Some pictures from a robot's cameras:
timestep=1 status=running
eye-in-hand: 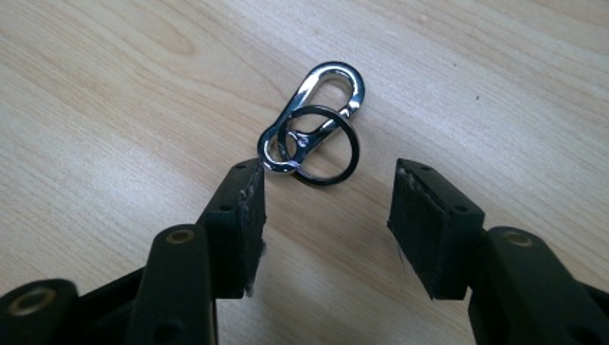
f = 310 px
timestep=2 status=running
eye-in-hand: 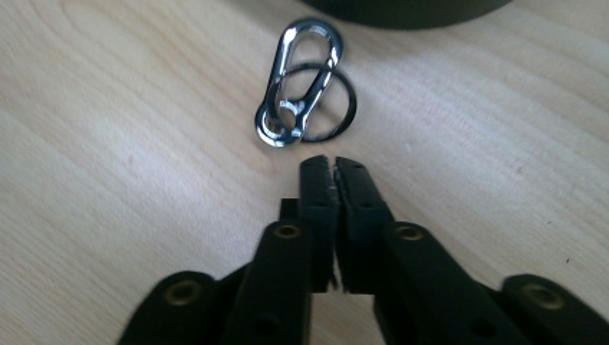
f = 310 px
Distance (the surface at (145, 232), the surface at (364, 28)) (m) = 0.111
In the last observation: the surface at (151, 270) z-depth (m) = 0.115
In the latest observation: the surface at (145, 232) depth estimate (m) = 0.116
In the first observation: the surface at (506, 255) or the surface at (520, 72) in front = surface at (506, 255)
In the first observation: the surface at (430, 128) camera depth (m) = 0.118
